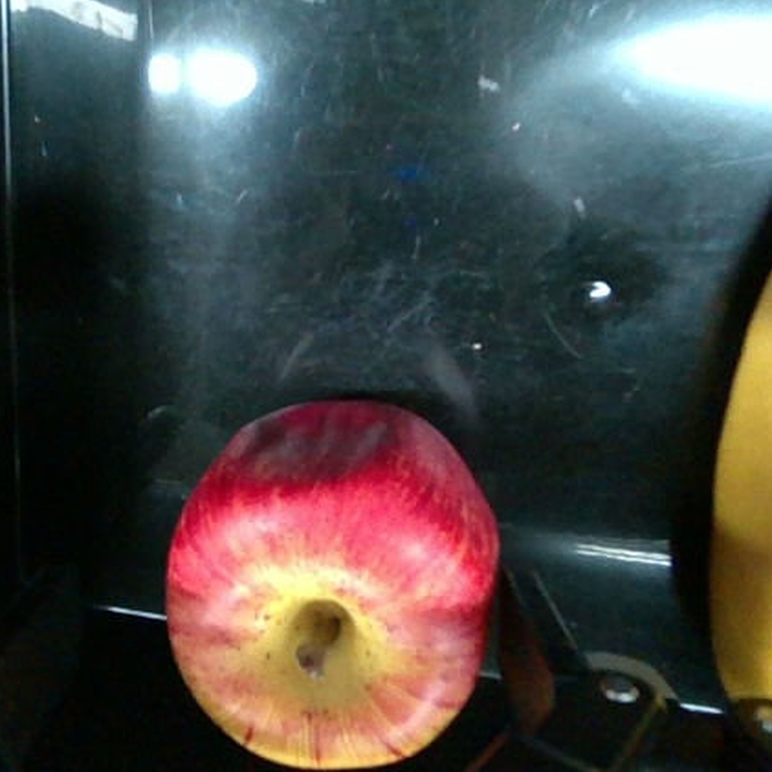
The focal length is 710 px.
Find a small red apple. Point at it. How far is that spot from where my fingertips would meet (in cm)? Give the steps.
Where the fingertips would meet: pixel (289, 608), depth ~ 16.4 cm
Small red apple: pixel (332, 580), depth ~ 12.4 cm
Forward = object depth - fingertip depth = 12.4 - 16.4 = -4.0 cm
Right of the fingertips ~ 1.0 cm
Down from the fingertips ~ -2.0 cm
Straight-line distance = sqrt(forward**2 + right**2 + down**2) = sqrt((-4.0)**2 + 1.0**2 + (-2.0)**2) = 4.6 cm
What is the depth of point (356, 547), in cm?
12.4
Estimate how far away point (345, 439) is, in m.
0.14
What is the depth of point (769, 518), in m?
0.15
